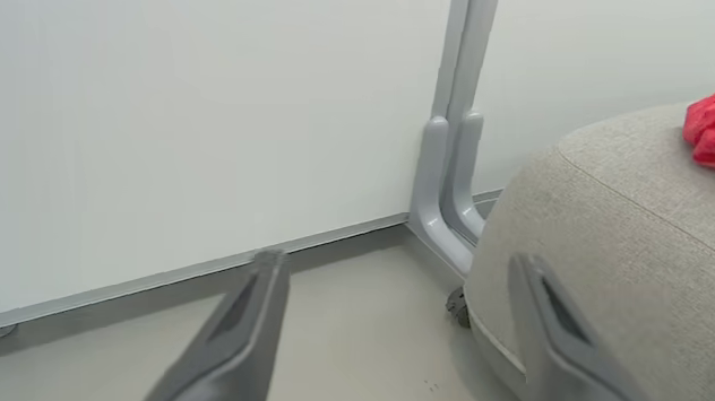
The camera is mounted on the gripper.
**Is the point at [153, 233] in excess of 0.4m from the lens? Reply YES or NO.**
YES

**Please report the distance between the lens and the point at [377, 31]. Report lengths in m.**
0.664m

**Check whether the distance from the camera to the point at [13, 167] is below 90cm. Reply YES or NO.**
YES

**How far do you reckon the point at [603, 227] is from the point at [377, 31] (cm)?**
35.2cm

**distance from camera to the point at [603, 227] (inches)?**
18.5in

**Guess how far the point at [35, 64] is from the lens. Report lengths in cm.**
49.8cm

